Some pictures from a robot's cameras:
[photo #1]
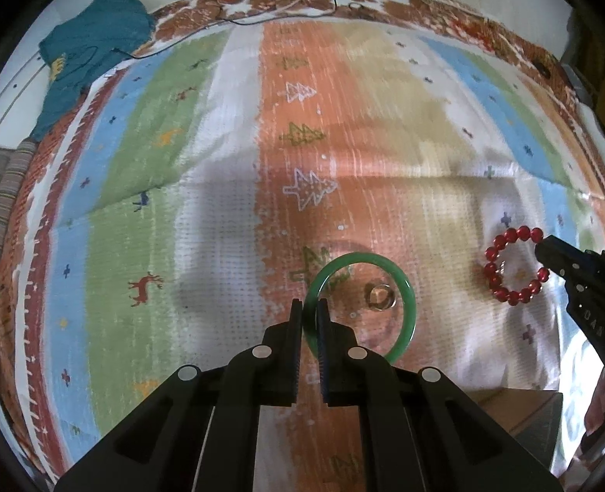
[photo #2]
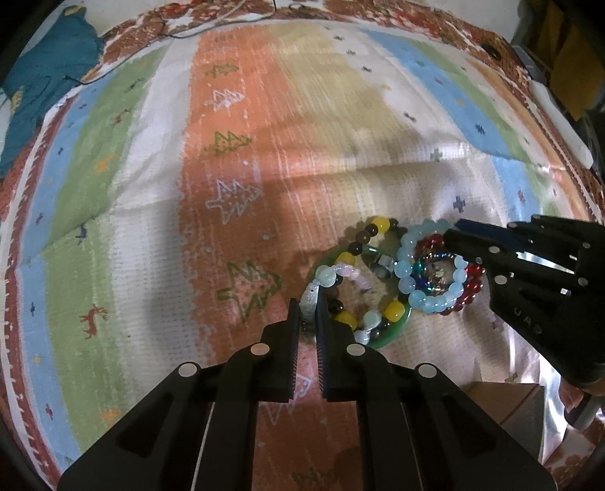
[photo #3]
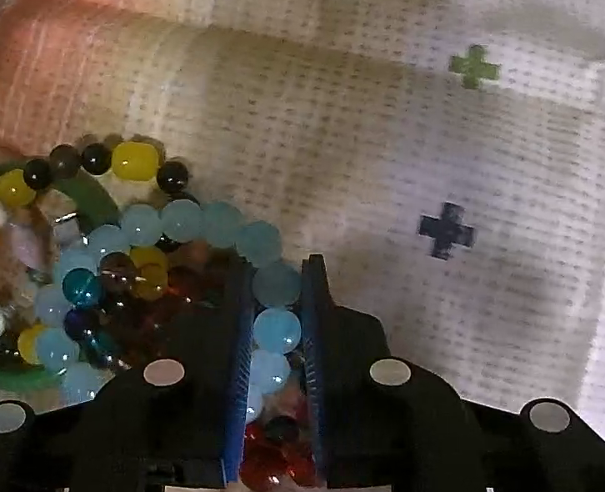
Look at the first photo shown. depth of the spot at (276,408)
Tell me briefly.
12.5 cm from the camera.
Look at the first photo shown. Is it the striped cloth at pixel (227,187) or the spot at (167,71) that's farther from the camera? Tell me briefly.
The spot at (167,71) is more distant.
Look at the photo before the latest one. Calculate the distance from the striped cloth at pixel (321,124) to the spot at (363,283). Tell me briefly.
roughly 14.5 cm
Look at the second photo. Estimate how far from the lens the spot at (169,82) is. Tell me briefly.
It's about 20.3 cm away.
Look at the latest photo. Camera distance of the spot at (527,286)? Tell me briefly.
Depth: 14.0 cm.
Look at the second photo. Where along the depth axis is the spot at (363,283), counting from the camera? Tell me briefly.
It's roughly 15.1 cm from the lens.
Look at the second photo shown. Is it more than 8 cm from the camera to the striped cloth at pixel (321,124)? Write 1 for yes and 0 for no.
1
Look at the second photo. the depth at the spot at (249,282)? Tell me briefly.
Depth: 14.3 cm.
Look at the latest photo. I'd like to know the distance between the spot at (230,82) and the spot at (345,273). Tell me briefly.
Around 6.8 cm.
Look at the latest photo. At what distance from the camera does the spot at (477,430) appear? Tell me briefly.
That's 7.6 cm.
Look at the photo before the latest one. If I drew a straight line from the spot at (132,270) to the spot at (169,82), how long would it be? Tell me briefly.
approx 24.8 cm
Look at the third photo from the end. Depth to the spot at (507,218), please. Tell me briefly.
17.0 cm or so.
